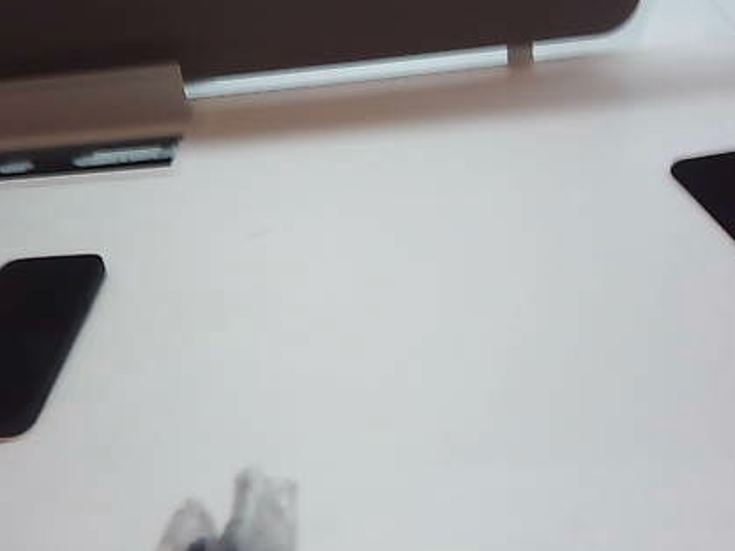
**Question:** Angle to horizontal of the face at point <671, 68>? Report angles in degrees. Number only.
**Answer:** 0

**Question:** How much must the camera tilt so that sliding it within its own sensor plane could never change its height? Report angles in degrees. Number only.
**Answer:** 53

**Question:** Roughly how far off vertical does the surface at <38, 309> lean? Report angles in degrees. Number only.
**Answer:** 89

